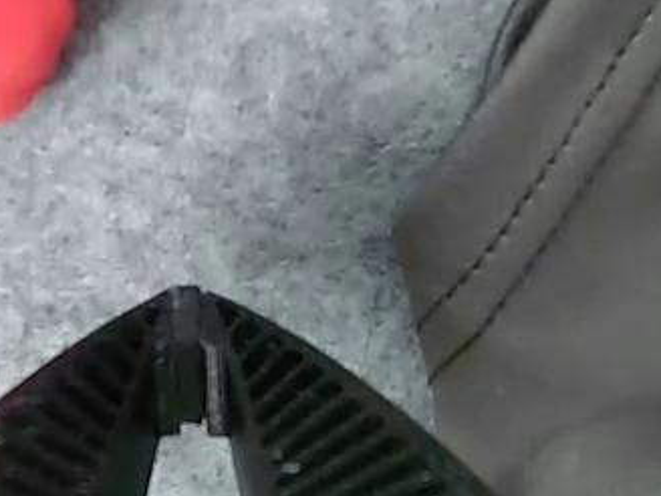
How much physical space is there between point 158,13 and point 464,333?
6.8 centimetres

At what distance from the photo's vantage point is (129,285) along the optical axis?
13.7 centimetres

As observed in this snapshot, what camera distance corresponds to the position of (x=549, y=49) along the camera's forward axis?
12.4 cm

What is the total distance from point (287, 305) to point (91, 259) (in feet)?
0.100

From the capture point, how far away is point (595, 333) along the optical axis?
14.8 centimetres

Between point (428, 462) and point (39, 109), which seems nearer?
point (428, 462)

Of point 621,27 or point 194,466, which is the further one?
point 194,466

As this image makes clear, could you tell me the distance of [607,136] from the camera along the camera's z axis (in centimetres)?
13.1

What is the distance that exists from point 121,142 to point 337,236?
0.034 m

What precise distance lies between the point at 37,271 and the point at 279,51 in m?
0.049

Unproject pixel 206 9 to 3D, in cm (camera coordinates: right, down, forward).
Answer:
(-1.6, -3.1, 11.7)

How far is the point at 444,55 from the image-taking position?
4.85 inches

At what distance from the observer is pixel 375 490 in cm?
9.2

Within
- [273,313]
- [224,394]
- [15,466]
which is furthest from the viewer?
[273,313]

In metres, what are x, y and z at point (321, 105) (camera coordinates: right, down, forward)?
(-0.001, -0.020, 0.125)

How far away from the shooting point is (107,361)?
0.364ft

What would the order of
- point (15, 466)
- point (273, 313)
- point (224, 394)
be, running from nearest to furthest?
point (15, 466) → point (224, 394) → point (273, 313)

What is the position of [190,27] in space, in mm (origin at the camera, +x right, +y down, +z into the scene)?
(-18, -29, 118)

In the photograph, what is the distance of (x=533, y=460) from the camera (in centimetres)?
15.6

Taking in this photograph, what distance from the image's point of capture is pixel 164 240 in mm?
133

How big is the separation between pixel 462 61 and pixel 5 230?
0.228 feet

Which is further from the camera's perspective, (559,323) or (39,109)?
(559,323)

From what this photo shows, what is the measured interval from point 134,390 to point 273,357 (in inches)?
0.67
